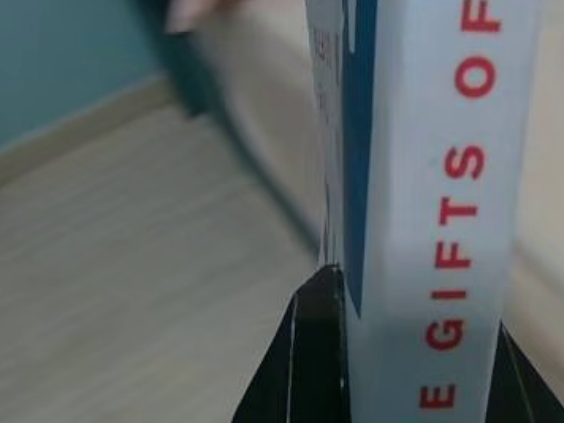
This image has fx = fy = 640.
distance from camera to the surface at <512, 395>? [millimeters] Roughly is fine. Number only.
72
distance from camera to the surface at <403, 235>? [millimeters] Roughly is fine. Number only.
57
distance from camera to the surface at <54, 377>? [millimeters] Roughly is fine. Number only.
942
